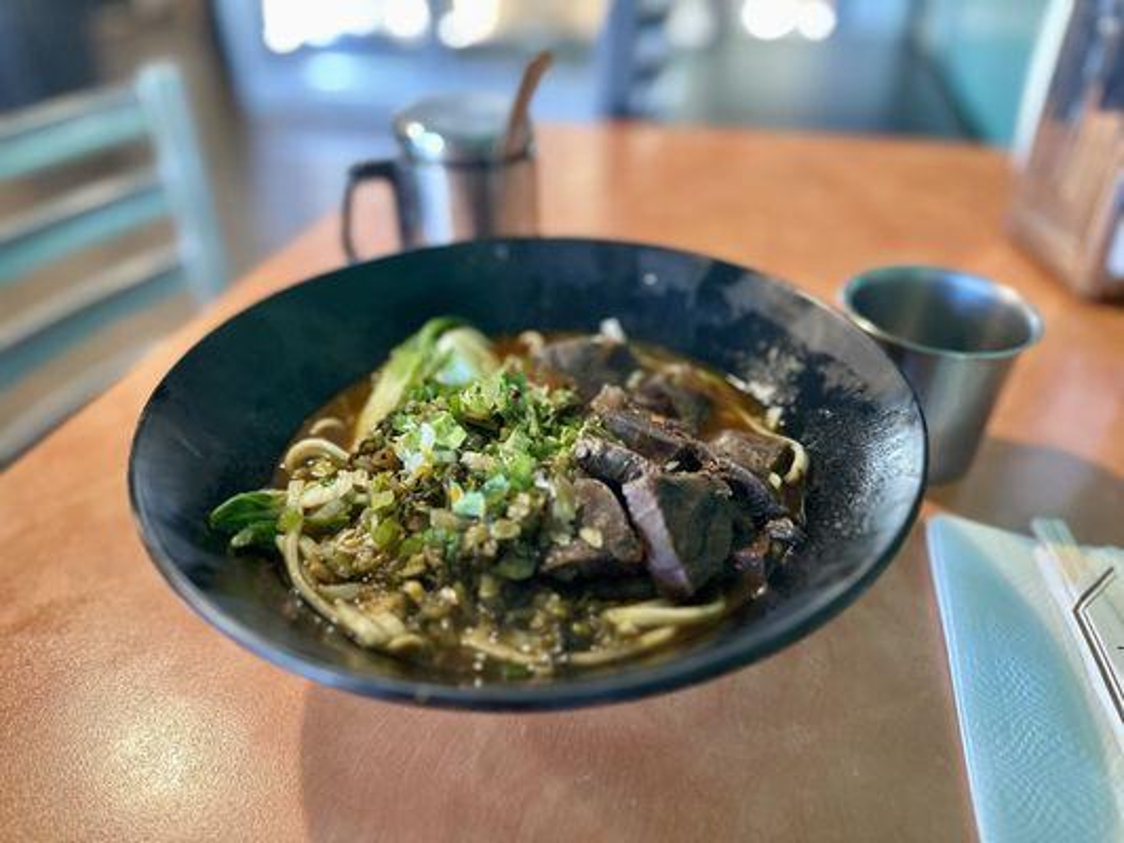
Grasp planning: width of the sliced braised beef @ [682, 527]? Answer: 3.2 centimeters
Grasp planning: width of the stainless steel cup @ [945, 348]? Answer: 6.7 centimeters
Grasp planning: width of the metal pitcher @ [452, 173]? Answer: 8.1 centimeters
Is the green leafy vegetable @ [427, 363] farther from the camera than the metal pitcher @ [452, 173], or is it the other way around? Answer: The metal pitcher
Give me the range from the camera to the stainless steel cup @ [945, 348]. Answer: 44.2 centimeters
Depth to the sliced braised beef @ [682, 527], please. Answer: 32.0 centimeters
